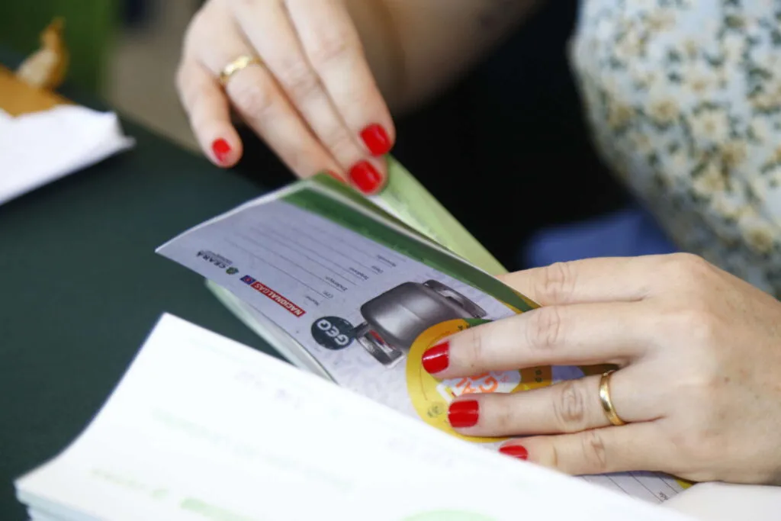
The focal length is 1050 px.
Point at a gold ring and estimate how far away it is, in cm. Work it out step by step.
Position in the image: (608, 400)
Opposite edges: (602, 374), (615, 425)
Span in the image = sqrt((615 - 602)^2 + (425 - 374)^2) = 53 px
True span ≈ 1.8 cm
Distance from the camera = focal length * true span / span in the image = 1050 * 1.8 / 53 = 35.7 cm
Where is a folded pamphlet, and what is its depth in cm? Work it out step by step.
Position in the image: (368, 300)
Opposite edges: (208, 222), (681, 484)
Span in the image = sqrt((681 - 208)^2 + (484 - 222)^2) = 541 px
True span ≈ 19.3 cm
Distance from the camera = focal length * true span / span in the image = 1050 * 19.3 / 541 = 37.5 cm
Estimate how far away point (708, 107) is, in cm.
52.9
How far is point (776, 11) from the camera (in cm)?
51.1
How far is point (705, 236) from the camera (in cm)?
55.5
